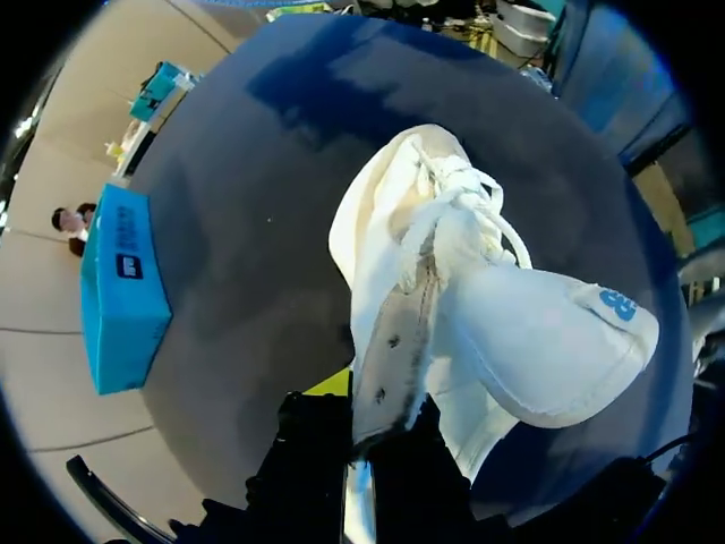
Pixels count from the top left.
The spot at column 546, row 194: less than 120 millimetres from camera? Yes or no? no
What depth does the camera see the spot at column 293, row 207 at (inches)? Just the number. 9.9
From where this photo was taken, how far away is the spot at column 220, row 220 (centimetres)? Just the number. 28.7
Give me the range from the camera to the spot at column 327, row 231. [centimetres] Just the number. 23.6
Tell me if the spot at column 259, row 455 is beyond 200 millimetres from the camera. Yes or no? yes
